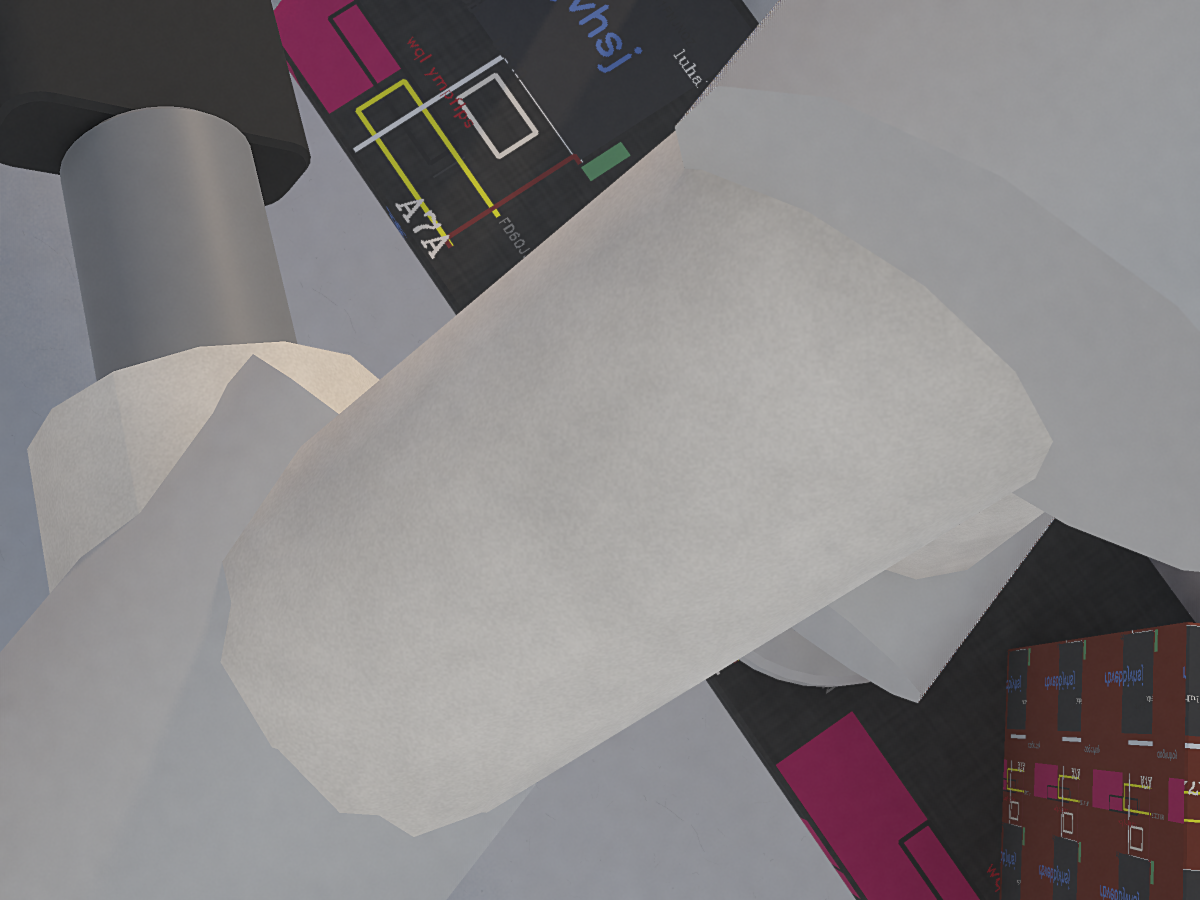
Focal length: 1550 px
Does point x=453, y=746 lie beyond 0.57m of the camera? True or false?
false
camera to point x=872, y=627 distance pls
0.498m
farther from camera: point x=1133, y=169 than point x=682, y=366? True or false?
false
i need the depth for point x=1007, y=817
0.697m
